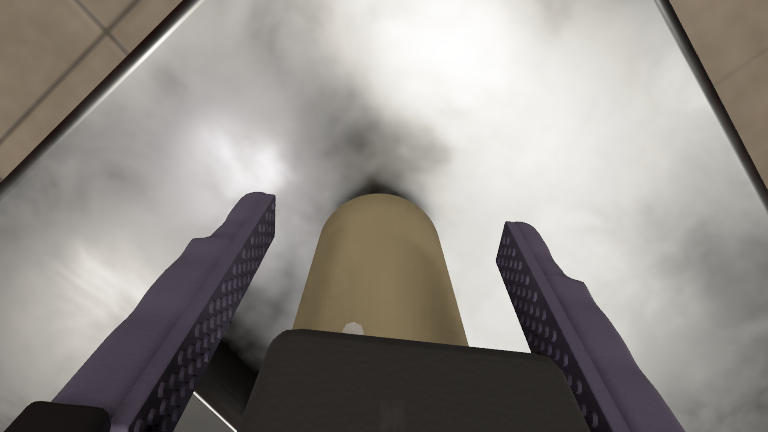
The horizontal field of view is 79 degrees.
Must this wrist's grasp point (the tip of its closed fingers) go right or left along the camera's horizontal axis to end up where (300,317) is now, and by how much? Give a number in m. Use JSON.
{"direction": "left", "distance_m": 0.032}

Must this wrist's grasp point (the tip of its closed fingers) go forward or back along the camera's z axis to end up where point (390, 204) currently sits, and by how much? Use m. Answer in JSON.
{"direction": "forward", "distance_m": 0.074}

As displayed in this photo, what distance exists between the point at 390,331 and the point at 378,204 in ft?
0.357

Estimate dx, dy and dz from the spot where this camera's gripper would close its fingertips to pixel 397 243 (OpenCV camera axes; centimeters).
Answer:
(0.4, 0.7, 3.1)

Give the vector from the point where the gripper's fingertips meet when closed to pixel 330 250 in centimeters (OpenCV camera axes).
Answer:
(-2.5, 1.1, 3.9)

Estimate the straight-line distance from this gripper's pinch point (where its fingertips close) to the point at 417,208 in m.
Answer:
0.089

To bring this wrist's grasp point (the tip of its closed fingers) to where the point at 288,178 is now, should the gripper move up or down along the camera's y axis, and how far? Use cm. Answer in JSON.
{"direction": "up", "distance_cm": 2.6}

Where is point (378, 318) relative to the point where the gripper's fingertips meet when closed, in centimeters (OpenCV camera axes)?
(-0.3, 2.7, -2.2)

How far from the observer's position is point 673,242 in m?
0.284

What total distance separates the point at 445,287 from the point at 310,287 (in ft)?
0.178

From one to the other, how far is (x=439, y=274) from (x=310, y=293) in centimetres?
5.3

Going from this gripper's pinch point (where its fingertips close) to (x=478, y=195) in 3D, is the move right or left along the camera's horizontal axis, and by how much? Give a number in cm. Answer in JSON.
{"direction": "right", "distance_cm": 5.3}

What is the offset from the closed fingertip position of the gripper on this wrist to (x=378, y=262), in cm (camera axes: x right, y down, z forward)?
(-0.4, 1.4, 1.3)

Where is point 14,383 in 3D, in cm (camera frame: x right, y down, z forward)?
(-25.2, 11.4, 32.0)

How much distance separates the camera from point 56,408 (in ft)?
0.233

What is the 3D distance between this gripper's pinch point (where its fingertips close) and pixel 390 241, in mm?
32

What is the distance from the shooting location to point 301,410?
40 mm

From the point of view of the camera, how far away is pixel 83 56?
1008 millimetres

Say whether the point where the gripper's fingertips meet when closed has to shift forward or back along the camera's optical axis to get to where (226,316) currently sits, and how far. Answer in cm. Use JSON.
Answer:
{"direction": "back", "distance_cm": 5.1}

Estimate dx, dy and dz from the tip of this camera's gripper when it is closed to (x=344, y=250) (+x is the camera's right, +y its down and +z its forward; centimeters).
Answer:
(-1.8, 1.0, 3.0)
